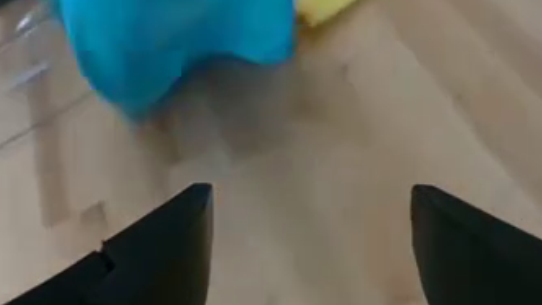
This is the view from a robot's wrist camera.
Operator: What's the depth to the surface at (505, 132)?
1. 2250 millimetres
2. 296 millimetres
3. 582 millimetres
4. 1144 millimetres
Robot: 2
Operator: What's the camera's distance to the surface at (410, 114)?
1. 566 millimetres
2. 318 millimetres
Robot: 2
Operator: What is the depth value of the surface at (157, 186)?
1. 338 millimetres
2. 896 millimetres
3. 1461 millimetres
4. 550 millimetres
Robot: 1
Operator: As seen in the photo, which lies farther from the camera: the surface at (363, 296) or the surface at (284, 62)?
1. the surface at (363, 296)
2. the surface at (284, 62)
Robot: 2
